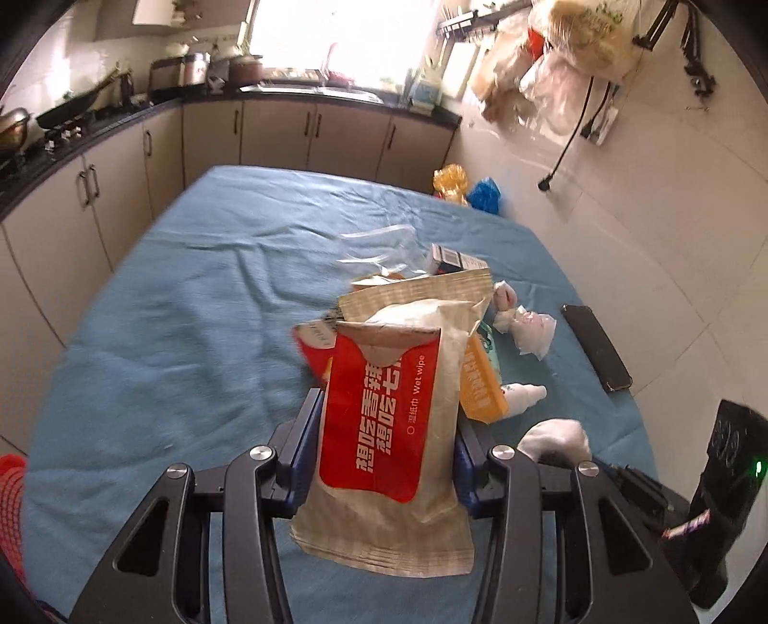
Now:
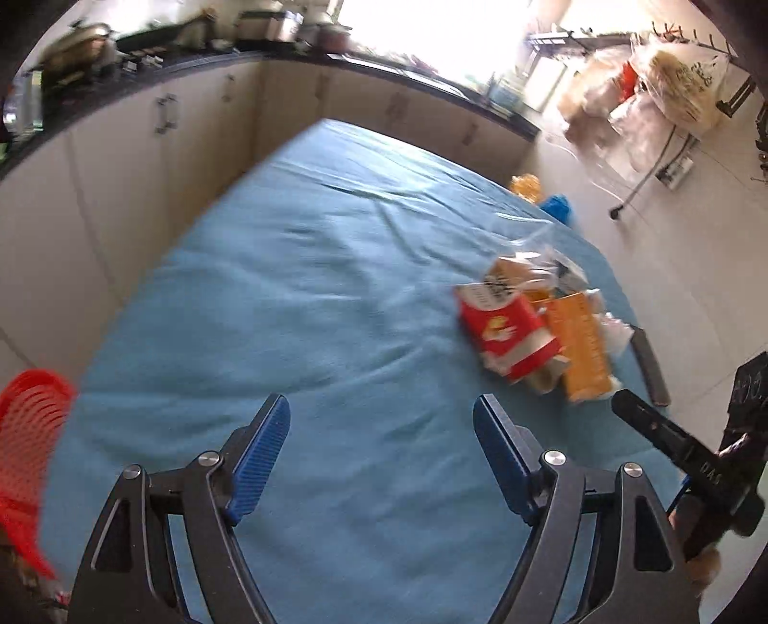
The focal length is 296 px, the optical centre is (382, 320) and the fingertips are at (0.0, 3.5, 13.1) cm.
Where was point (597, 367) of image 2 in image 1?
[480, 392]
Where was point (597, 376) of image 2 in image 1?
[482, 401]
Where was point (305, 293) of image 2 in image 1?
[155, 369]
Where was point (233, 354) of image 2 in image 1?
[107, 432]
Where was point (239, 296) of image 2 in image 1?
[109, 382]
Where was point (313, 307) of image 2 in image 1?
[160, 382]
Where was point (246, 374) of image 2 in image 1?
[118, 448]
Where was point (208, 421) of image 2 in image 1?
[98, 486]
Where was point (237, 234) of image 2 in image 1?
[110, 321]
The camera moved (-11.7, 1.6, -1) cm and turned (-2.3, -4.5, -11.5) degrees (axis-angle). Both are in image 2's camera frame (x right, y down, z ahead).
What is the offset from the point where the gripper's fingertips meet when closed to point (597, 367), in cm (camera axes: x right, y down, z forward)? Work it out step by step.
In image 1: (480, 392)
Lens distortion: too large to triangulate
Depth ≈ 21.1 cm
Right of the camera ≈ 19.2 cm
Down from the camera ≈ 4.3 cm
Offset = (right, down, depth) - fingertips = (19.2, 4.3, 21.1) - (0.0, 3.5, 13.1) = (19.2, 0.8, 8.0) cm
Between the fingers? no
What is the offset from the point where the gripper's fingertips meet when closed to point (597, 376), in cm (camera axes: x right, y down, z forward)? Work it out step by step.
In image 1: (482, 401)
Lens distortion: too large to triangulate
Depth ≈ 20.7 cm
Right of the camera ≈ 19.0 cm
Down from the camera ≈ 4.9 cm
Offset = (right, down, depth) - fingertips = (19.0, 4.9, 20.7) - (0.0, 3.5, 13.1) = (19.0, 1.4, 7.6) cm
Between the fingers? no
